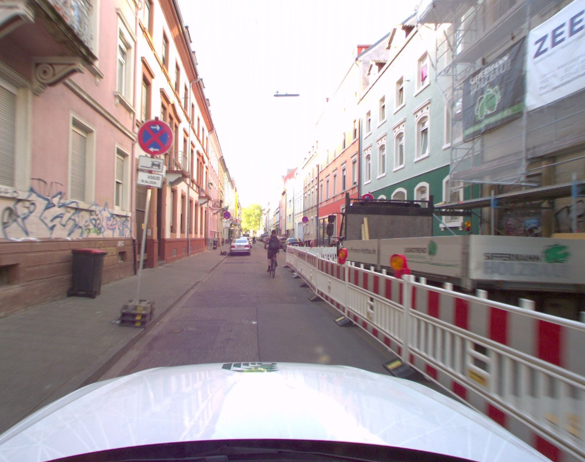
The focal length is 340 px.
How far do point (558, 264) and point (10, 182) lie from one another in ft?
26.6

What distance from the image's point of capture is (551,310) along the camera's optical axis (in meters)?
4.70

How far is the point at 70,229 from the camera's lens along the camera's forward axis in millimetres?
6848

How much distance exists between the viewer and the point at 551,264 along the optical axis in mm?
4444

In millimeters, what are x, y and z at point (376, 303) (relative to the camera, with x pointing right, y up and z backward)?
(1124, -1003, -4872)

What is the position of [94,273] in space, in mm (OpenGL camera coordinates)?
(-4391, -938, -6857)

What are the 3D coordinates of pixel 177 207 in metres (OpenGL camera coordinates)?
(-6.48, 1.28, -17.96)

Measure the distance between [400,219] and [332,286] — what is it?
13.0 ft

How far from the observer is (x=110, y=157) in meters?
8.96

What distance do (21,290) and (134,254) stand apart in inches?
223

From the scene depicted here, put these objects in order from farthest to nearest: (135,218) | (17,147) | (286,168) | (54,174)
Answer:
1. (286,168)
2. (135,218)
3. (54,174)
4. (17,147)

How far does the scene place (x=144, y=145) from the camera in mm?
5230

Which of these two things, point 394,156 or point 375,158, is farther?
point 375,158

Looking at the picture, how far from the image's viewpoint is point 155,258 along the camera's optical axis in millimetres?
13554

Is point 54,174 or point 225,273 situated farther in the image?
point 225,273

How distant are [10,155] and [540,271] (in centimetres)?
798

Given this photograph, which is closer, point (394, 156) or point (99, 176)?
point (99, 176)

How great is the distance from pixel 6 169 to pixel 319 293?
6679mm

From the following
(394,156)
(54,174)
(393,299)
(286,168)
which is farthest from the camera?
(286,168)

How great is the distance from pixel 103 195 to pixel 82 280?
9.46 ft

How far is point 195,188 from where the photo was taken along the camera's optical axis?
24027 millimetres

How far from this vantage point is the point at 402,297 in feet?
13.6

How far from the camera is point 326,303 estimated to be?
25.1ft
